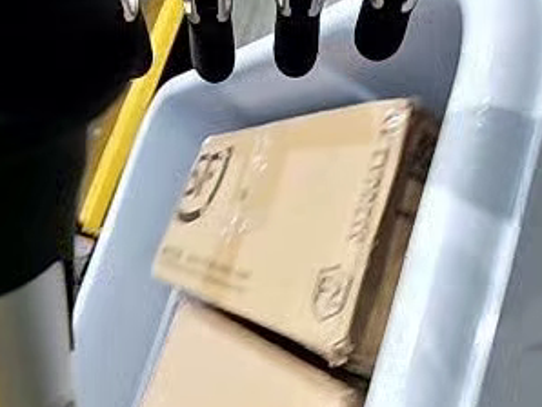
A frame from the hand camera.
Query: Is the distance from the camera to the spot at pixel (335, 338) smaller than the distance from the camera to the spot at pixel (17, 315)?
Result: no
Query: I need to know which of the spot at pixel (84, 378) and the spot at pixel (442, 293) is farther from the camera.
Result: spot at pixel (84, 378)
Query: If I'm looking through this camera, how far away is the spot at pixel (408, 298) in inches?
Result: 7.0
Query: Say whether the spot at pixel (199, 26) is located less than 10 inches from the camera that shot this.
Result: yes
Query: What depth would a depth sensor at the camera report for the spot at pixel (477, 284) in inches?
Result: 6.7
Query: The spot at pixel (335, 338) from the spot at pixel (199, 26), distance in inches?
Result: 6.9
